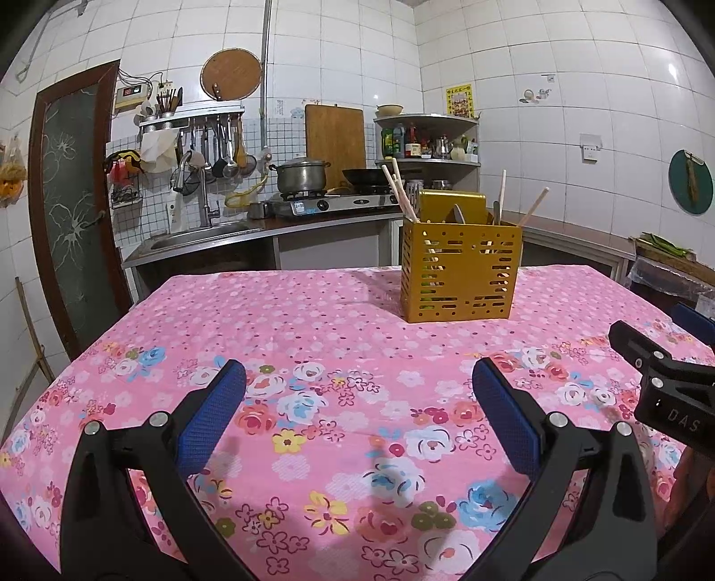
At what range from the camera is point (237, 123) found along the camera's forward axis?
48.03 inches

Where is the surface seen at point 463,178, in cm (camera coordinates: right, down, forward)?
(79.4, -79.8, 185.3)

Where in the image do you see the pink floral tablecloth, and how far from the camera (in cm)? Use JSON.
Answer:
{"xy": [312, 339], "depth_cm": 31.5}

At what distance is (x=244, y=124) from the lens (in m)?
1.272

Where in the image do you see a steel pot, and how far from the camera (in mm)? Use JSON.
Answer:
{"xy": [300, 174], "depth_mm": 1201}

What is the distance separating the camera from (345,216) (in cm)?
121.3

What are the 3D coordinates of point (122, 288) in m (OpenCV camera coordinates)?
(-1.323, 0.018, 1.135)

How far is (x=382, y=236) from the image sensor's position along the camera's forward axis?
4.585 ft

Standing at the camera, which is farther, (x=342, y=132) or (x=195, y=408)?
(x=342, y=132)

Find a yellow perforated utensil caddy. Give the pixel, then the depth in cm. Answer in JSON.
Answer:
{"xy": [460, 272], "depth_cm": 32.8}

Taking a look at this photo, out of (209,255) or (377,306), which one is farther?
(209,255)

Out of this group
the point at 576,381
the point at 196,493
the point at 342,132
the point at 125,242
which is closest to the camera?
the point at 196,493

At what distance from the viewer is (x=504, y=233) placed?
0.309 m

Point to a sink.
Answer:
(201, 233)

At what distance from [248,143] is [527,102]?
174.4cm

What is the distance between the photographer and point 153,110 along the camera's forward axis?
902 mm

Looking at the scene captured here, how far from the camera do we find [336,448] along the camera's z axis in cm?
17.6

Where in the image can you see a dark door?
(67, 201)

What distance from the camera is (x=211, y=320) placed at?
350mm

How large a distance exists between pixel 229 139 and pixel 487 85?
5.643 ft

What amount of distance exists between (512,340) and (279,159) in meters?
1.568

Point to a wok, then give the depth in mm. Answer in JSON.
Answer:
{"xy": [364, 174], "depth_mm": 1415}

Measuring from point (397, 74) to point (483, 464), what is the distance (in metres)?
2.383
